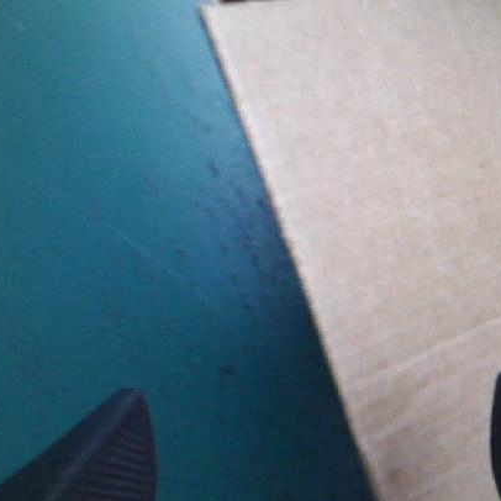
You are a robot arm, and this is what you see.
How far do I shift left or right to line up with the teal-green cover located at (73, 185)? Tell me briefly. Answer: 10.0 cm left.
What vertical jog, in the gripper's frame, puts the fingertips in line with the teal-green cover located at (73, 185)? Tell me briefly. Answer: Roughly 1.3 cm up.
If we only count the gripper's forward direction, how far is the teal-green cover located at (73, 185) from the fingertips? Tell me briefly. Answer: 14.9 cm in the pointing direction.
